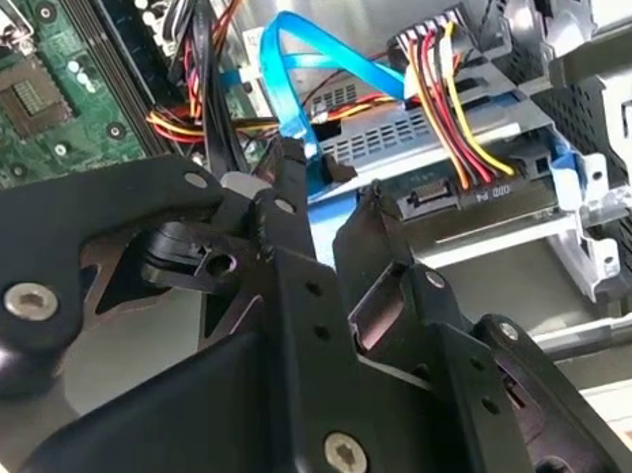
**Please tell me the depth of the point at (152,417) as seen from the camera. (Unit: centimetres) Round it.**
6 centimetres

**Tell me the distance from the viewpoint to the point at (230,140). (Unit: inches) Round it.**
10 inches

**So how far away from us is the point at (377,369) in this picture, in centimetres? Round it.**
9 centimetres

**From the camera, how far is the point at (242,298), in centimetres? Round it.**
10 centimetres

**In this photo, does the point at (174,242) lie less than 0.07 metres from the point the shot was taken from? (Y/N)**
N

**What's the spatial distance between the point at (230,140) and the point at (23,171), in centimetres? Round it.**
17 centimetres

